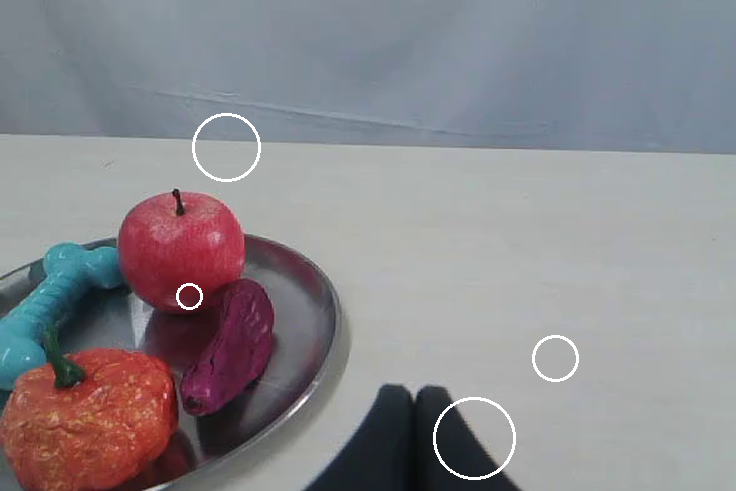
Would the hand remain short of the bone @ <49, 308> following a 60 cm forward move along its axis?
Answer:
No.
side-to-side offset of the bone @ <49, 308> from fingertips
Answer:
21.6 cm to the left, roughly.
